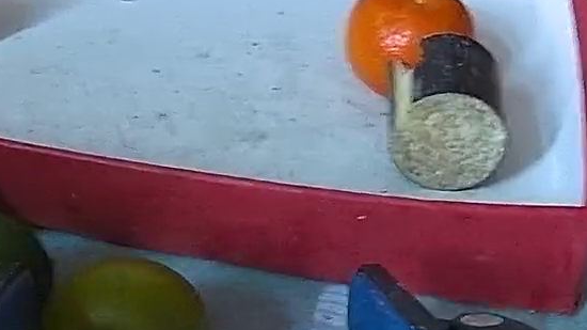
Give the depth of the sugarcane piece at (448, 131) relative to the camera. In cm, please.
In camera coordinates, the sugarcane piece at (448, 131) has a depth of 21.2 cm.

